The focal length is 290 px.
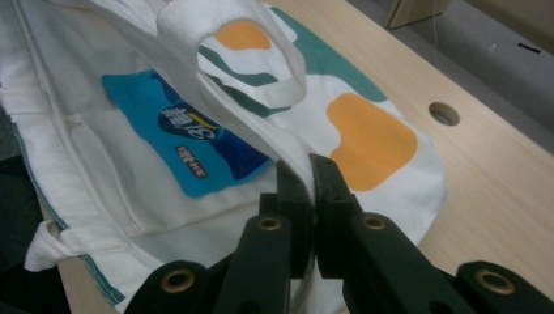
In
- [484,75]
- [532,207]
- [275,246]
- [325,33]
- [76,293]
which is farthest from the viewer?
[484,75]

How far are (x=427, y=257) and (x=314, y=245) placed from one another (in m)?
0.282

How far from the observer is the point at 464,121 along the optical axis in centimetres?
43.8

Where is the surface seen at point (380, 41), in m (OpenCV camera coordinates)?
(0.196, -0.217, 0.532)

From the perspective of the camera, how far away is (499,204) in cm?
35.7

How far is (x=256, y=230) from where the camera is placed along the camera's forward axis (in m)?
0.068

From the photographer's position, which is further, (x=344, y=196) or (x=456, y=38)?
(x=456, y=38)

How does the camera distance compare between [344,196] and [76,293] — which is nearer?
[344,196]

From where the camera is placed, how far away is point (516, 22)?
1.289 meters

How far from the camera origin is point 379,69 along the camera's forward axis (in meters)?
0.480

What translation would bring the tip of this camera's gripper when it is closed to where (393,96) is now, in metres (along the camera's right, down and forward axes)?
(0.177, -0.102, 0.335)

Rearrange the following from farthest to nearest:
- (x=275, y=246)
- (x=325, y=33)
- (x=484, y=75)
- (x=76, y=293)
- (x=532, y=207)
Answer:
(x=484, y=75), (x=325, y=33), (x=532, y=207), (x=76, y=293), (x=275, y=246)

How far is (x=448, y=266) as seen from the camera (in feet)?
0.999

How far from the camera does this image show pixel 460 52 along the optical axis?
176.3cm

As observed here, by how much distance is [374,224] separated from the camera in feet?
0.233

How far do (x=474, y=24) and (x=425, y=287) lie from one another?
8.384 feet

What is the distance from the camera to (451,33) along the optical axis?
1877mm

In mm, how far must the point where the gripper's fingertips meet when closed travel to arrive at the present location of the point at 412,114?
380

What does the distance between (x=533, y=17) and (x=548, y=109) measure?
24.15 inches

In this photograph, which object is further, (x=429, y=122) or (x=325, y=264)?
(x=429, y=122)

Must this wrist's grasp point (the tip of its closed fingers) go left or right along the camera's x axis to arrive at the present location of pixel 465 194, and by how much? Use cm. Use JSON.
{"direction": "right", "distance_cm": 23.2}

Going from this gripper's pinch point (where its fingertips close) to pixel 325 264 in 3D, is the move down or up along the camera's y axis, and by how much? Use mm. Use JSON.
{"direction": "down", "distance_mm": 24}

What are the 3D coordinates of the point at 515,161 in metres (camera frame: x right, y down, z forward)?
(0.342, 0.007, 0.403)

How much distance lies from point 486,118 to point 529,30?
4.115 ft

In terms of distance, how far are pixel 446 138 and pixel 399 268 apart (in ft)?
1.385

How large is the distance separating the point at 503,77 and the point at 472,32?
0.454 m

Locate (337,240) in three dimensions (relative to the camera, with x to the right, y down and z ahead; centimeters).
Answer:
(1.7, 2.3, 7.8)
